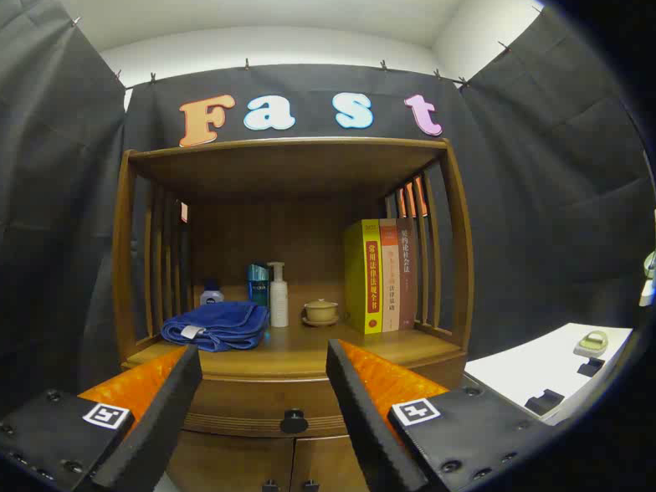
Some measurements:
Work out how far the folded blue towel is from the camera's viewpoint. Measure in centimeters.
~45.3 cm
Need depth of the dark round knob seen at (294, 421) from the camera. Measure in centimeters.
~32.5 cm
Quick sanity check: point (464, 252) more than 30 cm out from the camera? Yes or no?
Yes
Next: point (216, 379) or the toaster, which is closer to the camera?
Toaster not visible
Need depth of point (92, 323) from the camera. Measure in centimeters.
~68.7 cm
